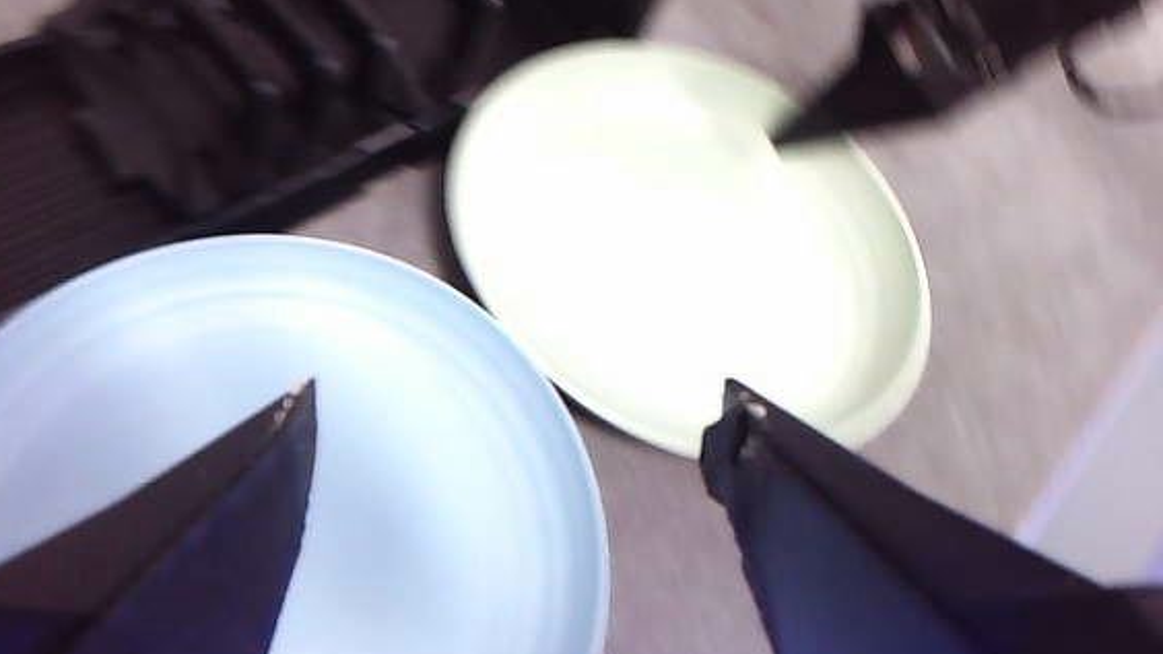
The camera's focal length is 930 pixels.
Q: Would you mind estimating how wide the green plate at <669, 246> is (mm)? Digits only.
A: 206
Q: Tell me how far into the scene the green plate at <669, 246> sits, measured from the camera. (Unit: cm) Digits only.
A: 39.7
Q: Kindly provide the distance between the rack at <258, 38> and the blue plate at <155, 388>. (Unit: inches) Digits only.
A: 4.7
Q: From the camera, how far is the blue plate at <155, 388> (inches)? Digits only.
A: 12.0
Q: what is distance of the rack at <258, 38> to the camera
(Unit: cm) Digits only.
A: 31.5
